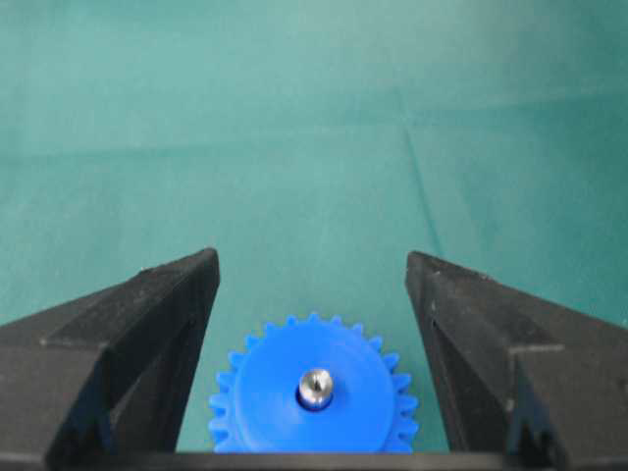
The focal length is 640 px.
Prompt: Tell me how wide the tiny silver-grey metal shaft is.
Response: 0.5 in or so.

Prompt: Please tell me the depth of the tiny silver-grey metal shaft as seen from the camera.
Response: I'd say 8.8 in.

